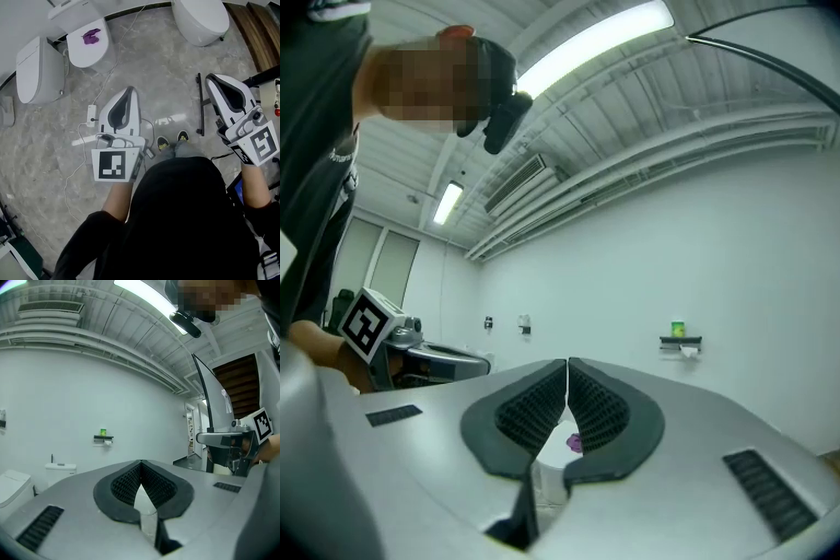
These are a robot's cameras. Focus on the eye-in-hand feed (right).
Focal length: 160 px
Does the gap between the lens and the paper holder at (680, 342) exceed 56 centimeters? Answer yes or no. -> Yes.
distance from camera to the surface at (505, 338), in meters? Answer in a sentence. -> Seen from the camera, the surface at (505, 338) lies at a depth of 2.593 meters.
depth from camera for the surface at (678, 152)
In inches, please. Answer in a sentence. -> Relative to the camera, the surface at (678, 152) sits at a depth of 39.9 inches.
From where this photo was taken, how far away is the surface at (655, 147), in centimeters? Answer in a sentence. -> In camera coordinates, the surface at (655, 147) has a depth of 122.4 centimeters.
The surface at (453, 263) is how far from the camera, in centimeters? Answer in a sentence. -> The range from the camera to the surface at (453, 263) is 370.9 centimeters.
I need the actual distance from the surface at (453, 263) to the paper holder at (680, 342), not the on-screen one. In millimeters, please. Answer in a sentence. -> The paper holder at (680, 342) lies at a distance from the surface at (453, 263) of about 4519 millimeters.
